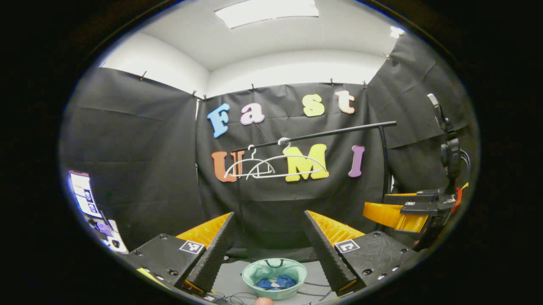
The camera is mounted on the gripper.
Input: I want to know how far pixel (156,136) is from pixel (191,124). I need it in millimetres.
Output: It comes to 409 millimetres.
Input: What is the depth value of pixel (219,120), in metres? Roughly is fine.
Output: The depth is 1.15 metres.
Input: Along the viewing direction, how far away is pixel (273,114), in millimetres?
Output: I'd say 1072 millimetres.
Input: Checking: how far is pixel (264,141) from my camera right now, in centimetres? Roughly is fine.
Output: Approximately 107 centimetres.
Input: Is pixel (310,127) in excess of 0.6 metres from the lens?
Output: Yes
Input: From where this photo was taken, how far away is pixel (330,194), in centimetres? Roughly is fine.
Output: The camera is 93 centimetres from pixel (330,194).
